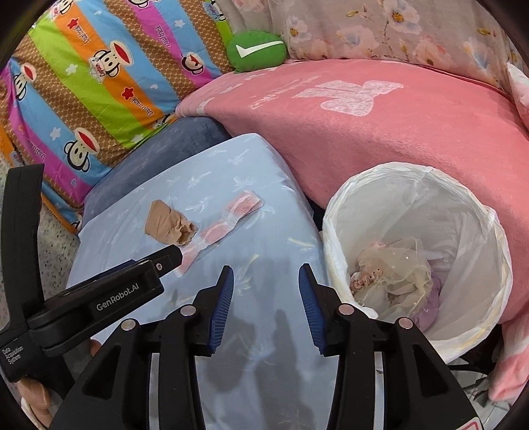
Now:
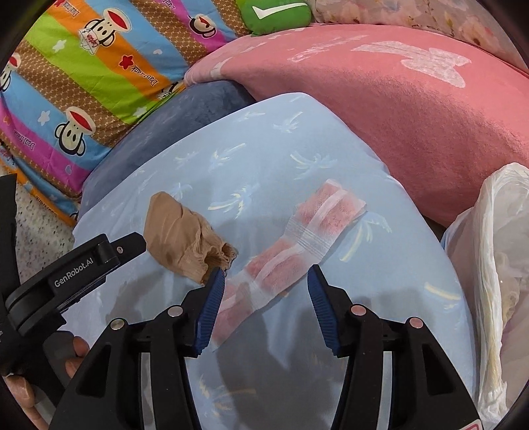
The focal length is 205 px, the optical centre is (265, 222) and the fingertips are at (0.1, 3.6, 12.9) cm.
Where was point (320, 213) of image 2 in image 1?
[235, 205]
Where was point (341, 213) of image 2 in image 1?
[245, 205]
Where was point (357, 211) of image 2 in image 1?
[254, 204]
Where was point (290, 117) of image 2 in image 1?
[240, 153]
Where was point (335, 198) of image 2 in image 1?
[244, 198]
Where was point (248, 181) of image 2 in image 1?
[208, 194]
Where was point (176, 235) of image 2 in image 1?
[165, 222]
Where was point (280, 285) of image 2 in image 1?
[213, 239]
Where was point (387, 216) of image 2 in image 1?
[275, 207]
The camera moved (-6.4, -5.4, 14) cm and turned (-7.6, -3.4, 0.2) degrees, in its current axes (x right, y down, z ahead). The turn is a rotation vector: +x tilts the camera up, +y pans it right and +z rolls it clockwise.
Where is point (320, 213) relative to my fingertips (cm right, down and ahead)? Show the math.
Same point in image 1: (235, 205)
Lens distortion: small
Without the rotation = (235, 205) rotated by (7.6, 3.4, -0.2) degrees = (247, 177)
Parallax in x = 247 - 320 = -73 px
Pixels from centre = 247 - 265 = -18 px
Depth = (focal length * move right - pixels from centre * move ahead) / parallax = (205 * (-6.4) - (-18) * 14) / (-73) = (-1312 - (-252)) / (-73) = -1060 / (-73) = 14.5 cm
Right of the camera = (x - centre x) * depth / focal length = (320 - 265) * 14.5 / 205 = 3.9 cm
Down from the camera = (y - centre y) * depth / focal length = (213 - 222) * 14.5 / 205 = -0.6 cm
From the fingertips = (right, down, depth) - fingertips = (3.9, -0.6, 14.5) - (0.1, 3.6, 12.9) = (3.8, -4.2, 1.6) cm
If I closed now, would that point be between the fingertips? no
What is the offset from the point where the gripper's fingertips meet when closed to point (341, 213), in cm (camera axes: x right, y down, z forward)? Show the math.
Same point in image 1: (245, 205)
Lens distortion: small
Without the rotation = (245, 205) rotated by (7.6, 3.4, -0.2) degrees = (257, 177)
Parallax in x = 257 - 341 = -84 px
Pixels from centre = 257 - 265 = -8 px
Depth = (focal length * move right - pixels from centre * move ahead) / parallax = (205 * (-6.4) - (-8) * 14) / (-84) = (-1312 - (-112)) / (-84) = -1200 / (-84) = 14.3 cm
Right of the camera ≈ 5.5 cm
Down from the camera ≈ -0.6 cm
From the fingertips = (right, down, depth) - fingertips = (5.5, -0.6, 14.3) - (0.1, 3.6, 12.9) = (5.4, -4.2, 1.4) cm
If I closed now, would that point be between the fingertips? no
